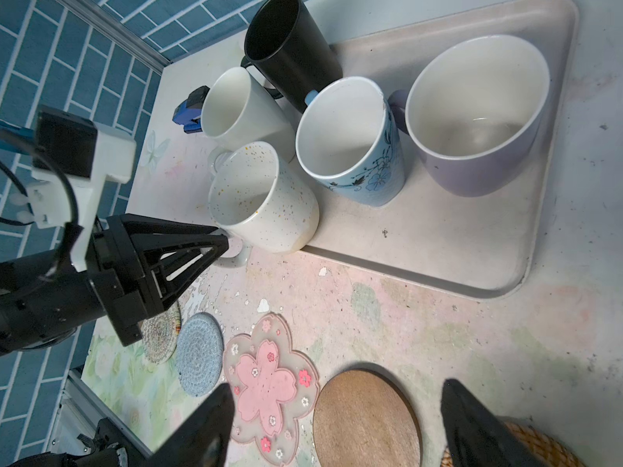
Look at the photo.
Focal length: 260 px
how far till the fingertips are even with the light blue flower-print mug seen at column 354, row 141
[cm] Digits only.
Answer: 23
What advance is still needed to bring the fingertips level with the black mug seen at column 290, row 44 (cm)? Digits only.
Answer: 28
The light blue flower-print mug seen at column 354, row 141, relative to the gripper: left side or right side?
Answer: right
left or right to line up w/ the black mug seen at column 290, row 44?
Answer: left
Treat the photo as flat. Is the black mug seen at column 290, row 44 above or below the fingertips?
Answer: above
